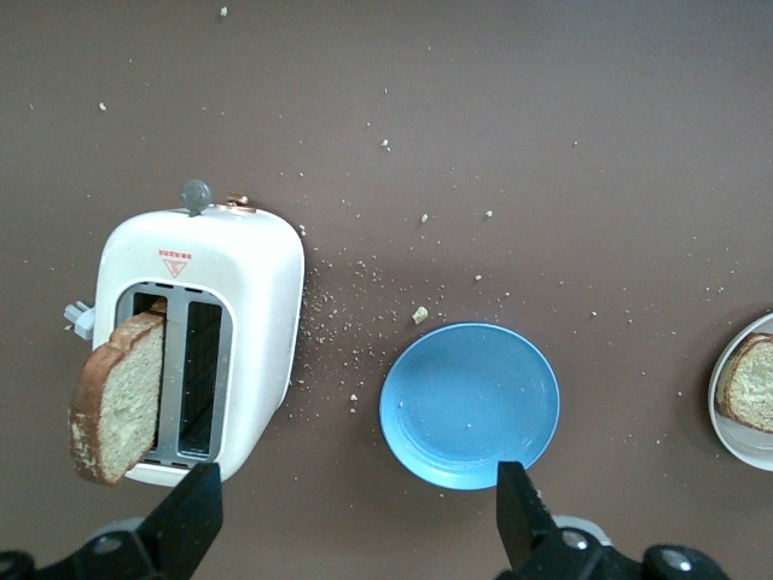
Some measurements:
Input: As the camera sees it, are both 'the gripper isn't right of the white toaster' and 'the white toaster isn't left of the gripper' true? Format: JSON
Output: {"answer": "no"}
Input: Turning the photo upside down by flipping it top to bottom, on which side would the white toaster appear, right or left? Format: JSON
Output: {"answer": "left"}
